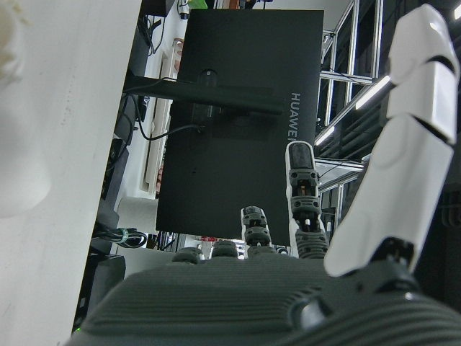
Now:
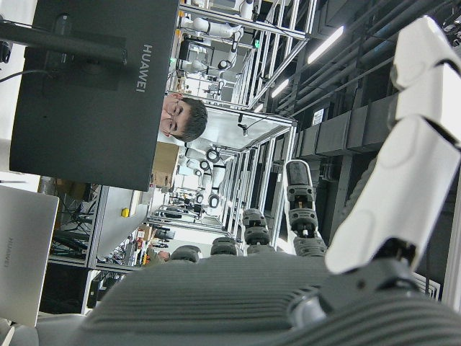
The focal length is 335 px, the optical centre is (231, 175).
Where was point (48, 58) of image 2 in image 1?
[195, 113]
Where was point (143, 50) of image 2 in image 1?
[291, 98]
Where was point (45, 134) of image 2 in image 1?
[194, 190]
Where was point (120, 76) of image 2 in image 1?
[270, 126]
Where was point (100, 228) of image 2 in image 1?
hidden
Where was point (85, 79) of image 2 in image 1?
[233, 132]
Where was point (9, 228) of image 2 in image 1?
hidden
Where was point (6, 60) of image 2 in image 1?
[143, 120]
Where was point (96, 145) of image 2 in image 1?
[249, 198]
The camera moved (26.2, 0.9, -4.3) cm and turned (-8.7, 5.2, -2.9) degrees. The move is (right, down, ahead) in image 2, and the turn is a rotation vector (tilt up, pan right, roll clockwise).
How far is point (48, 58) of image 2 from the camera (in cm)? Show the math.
Same point in image 1: (195, 113)
Lens distortion: small
With the camera's turn undone = (195, 113) rotated by (8.7, -5.2, 2.9) degrees = (166, 54)
Parallax in x = 166 − 48 = 118 px
Pixels from centre = 166 − 231 = -65 px
Depth = (focal length × move right − pixels from centre × move ahead) / parallax = (335 × 26.2 − (-65) × (-4.3)) / 118 = (8777 − 279.5) / 118 = 8497.5 / 118 = 72.0 cm
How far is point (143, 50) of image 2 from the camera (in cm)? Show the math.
Same point in image 1: (291, 98)
Lens distortion: small
With the camera's turn undone = (291, 98) rotated by (8.7, -5.2, 2.9) degrees = (267, 46)
Parallax in x = 267 − 143 = 124 px
Pixels from centre = 267 − 231 = 36 px
Depth = (focal length × move right − pixels from centre × move ahead) / parallax = (335 × 26.2 − 36 × (-4.3)) / 124 = (8777 − (-154.8)) / 124 = 8931.8 / 124 = 72.0 cm
